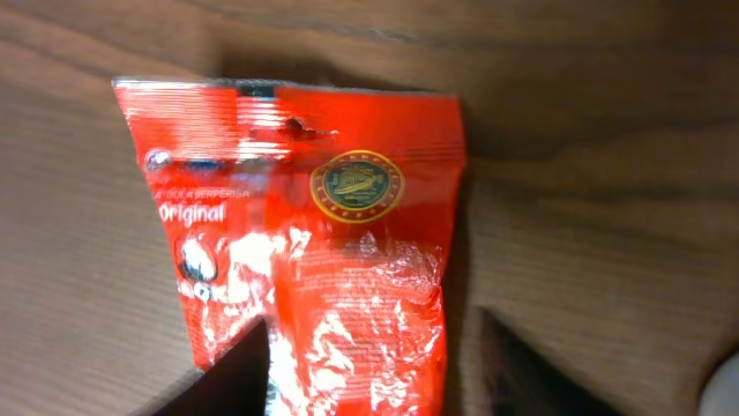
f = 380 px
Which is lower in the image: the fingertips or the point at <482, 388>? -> In the image, the point at <482, 388> appears lower than the fingertips.
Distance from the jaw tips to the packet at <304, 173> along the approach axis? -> That'd be 1.7 inches.
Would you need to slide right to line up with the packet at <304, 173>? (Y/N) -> N
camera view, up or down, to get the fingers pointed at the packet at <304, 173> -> Go up to aim at the packet at <304, 173>.
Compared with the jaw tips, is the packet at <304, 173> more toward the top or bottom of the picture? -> The packet at <304, 173> is nearer the top of the picture than the jaw tips.
